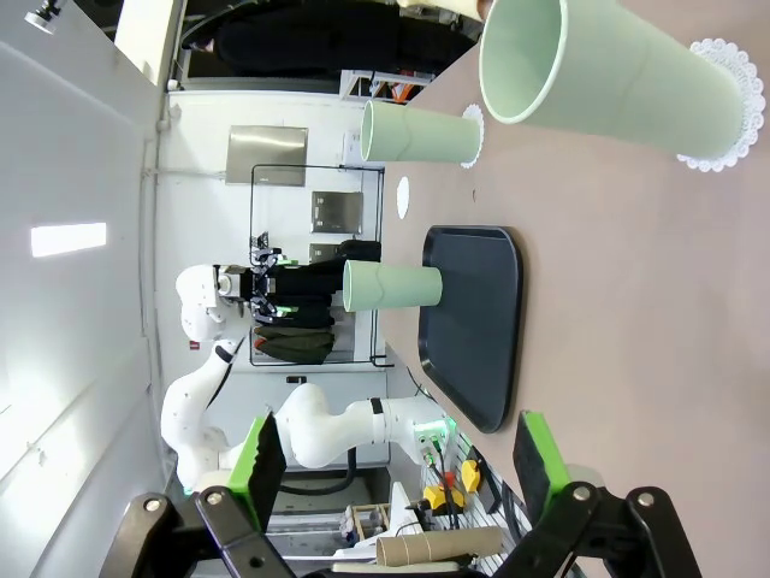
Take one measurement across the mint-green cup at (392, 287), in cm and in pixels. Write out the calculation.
Real size ≈ 6.7 cm
Endpoints: (392, 266), (392, 307)
Apparent size = 307 - 266 = 41 px
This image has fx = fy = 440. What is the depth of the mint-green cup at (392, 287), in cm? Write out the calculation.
Depth = focal length * real size / apparent size = 440 * 6.7 / 41 = 71.9 cm
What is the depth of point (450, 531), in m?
0.790
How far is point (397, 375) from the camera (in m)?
4.341
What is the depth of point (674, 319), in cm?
26.9
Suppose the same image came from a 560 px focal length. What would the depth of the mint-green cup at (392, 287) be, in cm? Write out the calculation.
Depth = focal length * real size / apparent size = 560 * 6.7 / 41 = 91.5 cm
